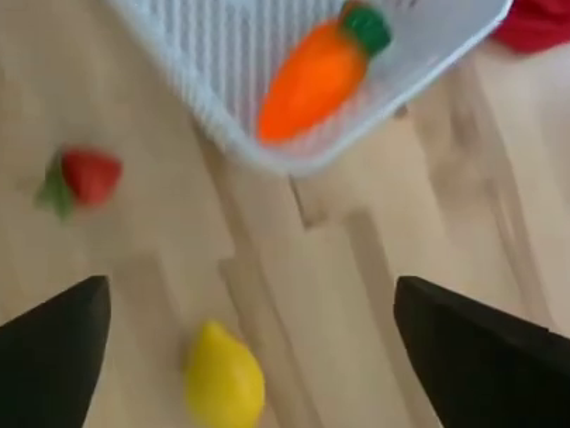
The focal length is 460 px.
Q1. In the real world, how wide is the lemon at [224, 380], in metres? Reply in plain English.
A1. Just about 0.050 m.

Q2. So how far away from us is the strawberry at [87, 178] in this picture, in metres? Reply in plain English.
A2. That's 0.240 m.

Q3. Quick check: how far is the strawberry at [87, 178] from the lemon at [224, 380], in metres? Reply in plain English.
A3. I'd say 0.127 m.

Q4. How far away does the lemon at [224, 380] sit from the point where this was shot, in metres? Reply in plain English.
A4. That's 0.235 m.

